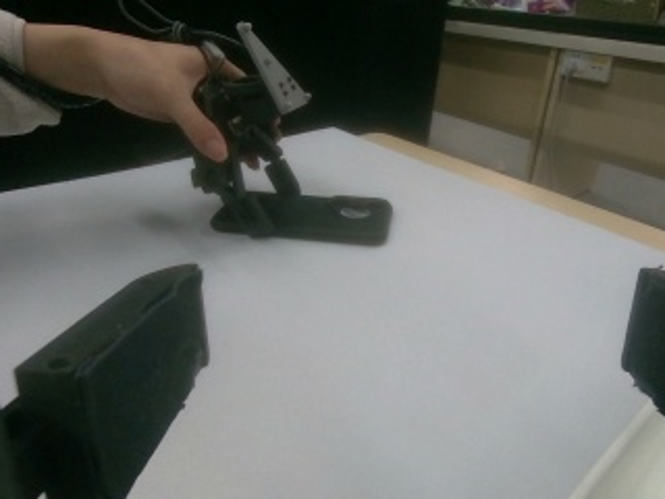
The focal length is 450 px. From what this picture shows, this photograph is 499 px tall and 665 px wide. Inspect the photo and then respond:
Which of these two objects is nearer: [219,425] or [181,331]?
[181,331]

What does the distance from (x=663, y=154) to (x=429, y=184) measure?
1.33m

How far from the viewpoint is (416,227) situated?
429 mm

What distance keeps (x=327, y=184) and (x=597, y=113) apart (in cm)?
140.6

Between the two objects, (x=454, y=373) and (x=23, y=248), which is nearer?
(x=454, y=373)

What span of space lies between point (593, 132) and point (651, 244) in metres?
1.32

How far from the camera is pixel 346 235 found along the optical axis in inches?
15.97

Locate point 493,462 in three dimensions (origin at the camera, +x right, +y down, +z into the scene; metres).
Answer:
(0.080, 0.105, 0.216)

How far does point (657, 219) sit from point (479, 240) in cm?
193.6

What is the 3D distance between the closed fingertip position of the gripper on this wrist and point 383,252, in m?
0.28

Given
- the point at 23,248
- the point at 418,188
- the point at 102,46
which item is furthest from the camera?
the point at 418,188

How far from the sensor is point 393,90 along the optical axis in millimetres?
1575

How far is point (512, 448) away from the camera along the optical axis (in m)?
0.22

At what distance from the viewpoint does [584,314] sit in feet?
1.02

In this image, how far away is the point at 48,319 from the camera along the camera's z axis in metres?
0.32

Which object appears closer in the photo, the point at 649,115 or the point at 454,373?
the point at 454,373

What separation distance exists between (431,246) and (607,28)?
93.4cm

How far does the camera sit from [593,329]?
0.30m

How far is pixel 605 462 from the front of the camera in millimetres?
113

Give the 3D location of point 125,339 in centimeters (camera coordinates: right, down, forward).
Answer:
(-2.8, 1.2, 6.4)

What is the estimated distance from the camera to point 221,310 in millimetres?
326

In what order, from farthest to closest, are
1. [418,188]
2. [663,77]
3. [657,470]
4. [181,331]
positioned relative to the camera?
[663,77], [418,188], [657,470], [181,331]

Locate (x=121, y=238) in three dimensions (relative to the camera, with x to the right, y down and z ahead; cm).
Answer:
(-18.6, -1.0, 41.7)

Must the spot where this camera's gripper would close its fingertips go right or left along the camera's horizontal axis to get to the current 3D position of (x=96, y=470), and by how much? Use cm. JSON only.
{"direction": "left", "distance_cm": 4.8}

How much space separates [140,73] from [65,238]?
0.16 m

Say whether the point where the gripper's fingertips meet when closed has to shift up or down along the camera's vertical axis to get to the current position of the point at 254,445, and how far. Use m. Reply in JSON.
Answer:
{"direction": "down", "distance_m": 0.092}

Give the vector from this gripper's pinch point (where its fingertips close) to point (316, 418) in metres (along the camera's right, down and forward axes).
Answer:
(-0.027, 0.084, 0.132)
